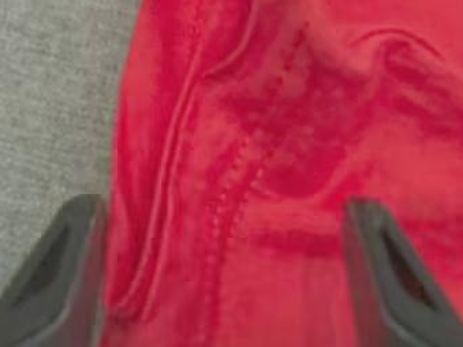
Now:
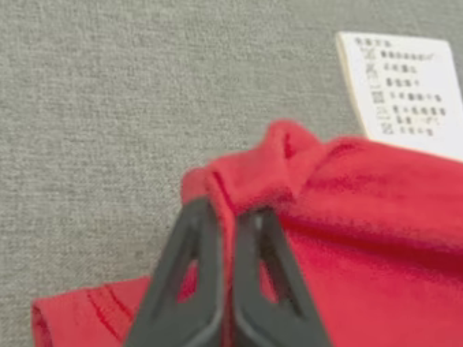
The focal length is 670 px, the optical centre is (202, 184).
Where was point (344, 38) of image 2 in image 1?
out of view
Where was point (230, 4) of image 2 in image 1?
out of view
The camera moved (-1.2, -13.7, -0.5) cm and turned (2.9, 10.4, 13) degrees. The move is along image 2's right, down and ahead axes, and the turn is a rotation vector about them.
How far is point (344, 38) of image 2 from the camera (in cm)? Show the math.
In image 1: out of view, so can't triangulate
Depth ≈ 27.0 cm
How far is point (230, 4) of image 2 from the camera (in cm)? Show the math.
In image 1: out of view, so can't triangulate
Depth ≈ 26.1 cm
